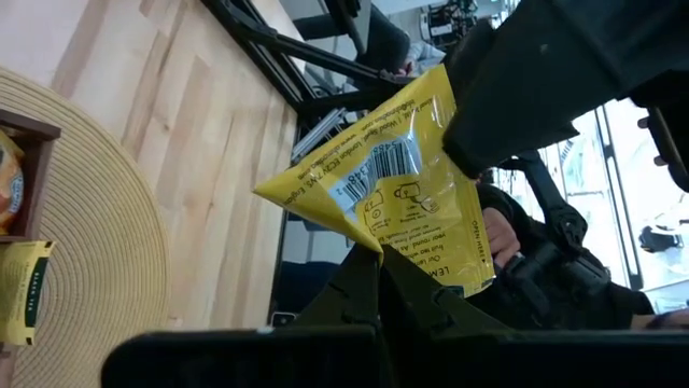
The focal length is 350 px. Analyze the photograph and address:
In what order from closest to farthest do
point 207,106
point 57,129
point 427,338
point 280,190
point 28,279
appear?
1. point 427,338
2. point 280,190
3. point 28,279
4. point 57,129
5. point 207,106

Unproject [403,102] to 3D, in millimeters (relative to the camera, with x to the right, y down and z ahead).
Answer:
(16, -28, 103)

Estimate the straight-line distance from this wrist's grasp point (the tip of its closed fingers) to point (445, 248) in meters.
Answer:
0.021

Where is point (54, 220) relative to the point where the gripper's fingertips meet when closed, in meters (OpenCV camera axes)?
(-0.269, 0.001, 0.195)

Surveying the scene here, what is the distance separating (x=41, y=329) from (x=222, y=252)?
22.7 centimetres

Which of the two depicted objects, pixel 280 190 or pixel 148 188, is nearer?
pixel 280 190

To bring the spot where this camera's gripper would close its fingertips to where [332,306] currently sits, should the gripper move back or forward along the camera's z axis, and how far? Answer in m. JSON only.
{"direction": "back", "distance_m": 0.043}

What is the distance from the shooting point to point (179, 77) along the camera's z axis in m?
0.447

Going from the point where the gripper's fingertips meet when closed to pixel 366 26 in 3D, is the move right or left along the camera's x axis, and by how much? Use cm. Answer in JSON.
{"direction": "right", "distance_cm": 4.5}

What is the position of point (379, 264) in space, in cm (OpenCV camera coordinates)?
(0.8, 1.7, 8.9)

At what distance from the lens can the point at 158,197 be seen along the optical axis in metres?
0.409

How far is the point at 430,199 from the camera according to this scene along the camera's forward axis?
0.351 ft

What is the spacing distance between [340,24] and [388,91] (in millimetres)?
380

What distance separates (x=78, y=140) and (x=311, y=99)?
1.516ft

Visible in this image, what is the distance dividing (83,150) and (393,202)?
1.155ft

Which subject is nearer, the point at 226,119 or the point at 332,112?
the point at 226,119

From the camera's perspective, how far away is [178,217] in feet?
1.424

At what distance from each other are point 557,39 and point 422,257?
6.9 cm

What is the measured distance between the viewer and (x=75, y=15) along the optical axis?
13.08 inches

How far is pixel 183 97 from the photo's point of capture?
452 millimetres

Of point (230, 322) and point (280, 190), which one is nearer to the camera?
point (280, 190)

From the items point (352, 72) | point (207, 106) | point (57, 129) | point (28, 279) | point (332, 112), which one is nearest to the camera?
point (28, 279)

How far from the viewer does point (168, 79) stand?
1.411ft

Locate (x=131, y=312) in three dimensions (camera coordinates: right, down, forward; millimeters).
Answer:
(-229, 122, 367)

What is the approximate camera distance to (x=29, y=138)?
252mm

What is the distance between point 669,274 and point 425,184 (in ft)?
12.542

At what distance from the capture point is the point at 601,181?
3.258 metres
